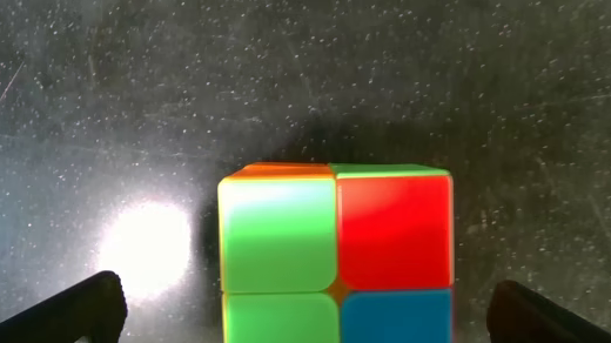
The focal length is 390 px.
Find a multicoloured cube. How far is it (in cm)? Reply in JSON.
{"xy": [336, 228], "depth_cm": 8.4}
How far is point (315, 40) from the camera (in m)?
0.133
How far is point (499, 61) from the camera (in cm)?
13.4
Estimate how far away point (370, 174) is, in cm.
8.5
